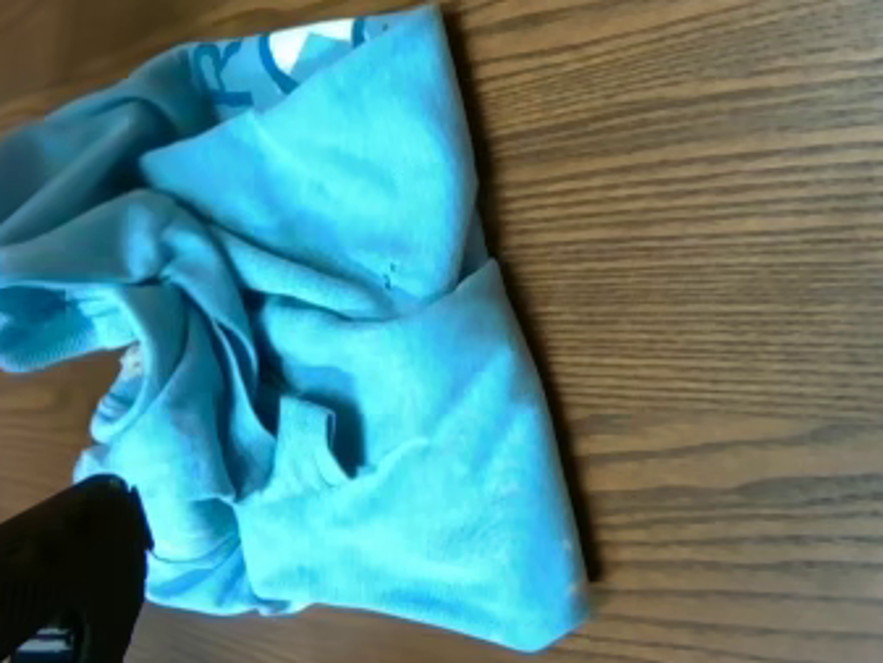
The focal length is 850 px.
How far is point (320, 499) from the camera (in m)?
0.296
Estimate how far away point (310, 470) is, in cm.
28.9
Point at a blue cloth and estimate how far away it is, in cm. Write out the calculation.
Pixel: (224, 216)
Edges: (155, 59), (304, 603)
Apparent size = sqrt((304 - 155)**2 + (603 - 59)**2) = 564 px
Physical size ~ 21.0 cm
Distance from the camera = focal length * physical size / apparent size = 850 * 21.0 / 564 = 31.6 cm
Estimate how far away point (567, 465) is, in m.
0.274
